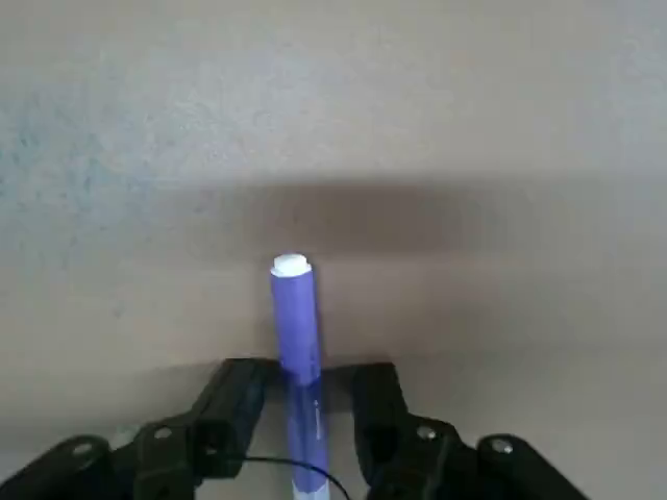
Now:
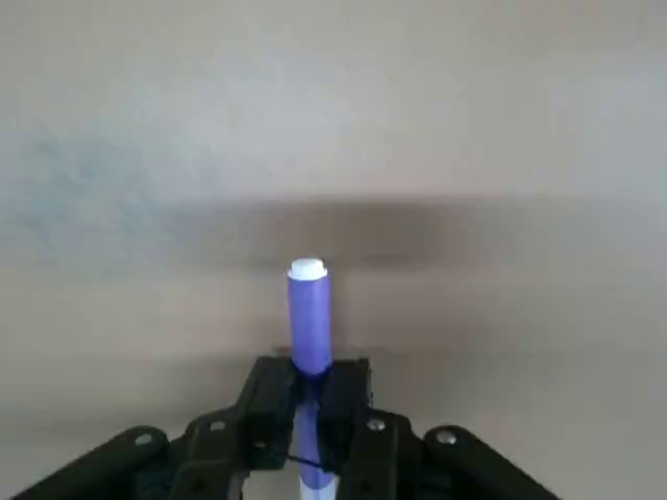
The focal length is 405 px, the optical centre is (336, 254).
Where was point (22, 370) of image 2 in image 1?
out of view
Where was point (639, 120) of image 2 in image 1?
out of view
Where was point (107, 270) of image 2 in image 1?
[61, 260]
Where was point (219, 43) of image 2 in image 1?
out of view
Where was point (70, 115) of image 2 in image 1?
[6, 72]
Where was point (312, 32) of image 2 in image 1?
out of view
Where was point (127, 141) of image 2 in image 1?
[78, 104]
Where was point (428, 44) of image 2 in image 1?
out of view
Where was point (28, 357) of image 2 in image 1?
out of view
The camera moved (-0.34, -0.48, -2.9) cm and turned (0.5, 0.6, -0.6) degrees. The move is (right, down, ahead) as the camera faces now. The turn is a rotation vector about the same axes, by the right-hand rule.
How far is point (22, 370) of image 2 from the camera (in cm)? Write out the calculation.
Same point in image 1: out of view, so can't triangulate
Depth ≈ 18.6 cm
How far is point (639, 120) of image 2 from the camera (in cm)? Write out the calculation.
Same point in image 1: out of view, so can't triangulate
Depth ≈ 16.7 cm
